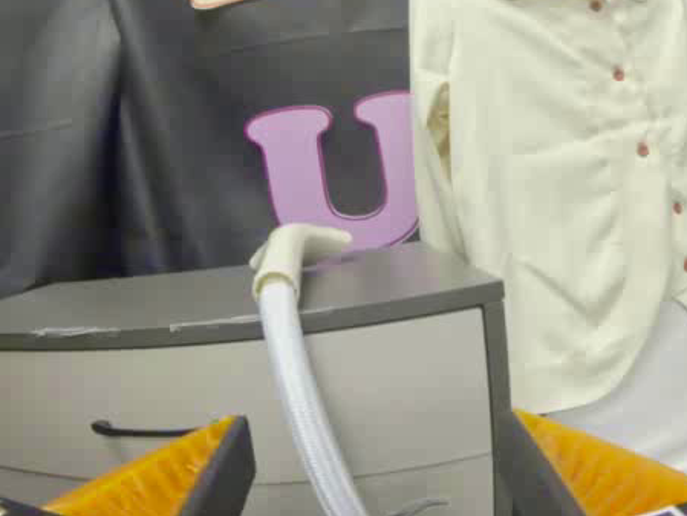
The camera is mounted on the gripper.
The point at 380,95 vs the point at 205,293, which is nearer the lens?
That would be the point at 205,293.

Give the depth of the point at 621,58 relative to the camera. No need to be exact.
The depth is 42 cm.

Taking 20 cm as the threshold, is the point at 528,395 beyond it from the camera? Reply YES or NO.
YES

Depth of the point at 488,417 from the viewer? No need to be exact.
The depth is 34 cm.

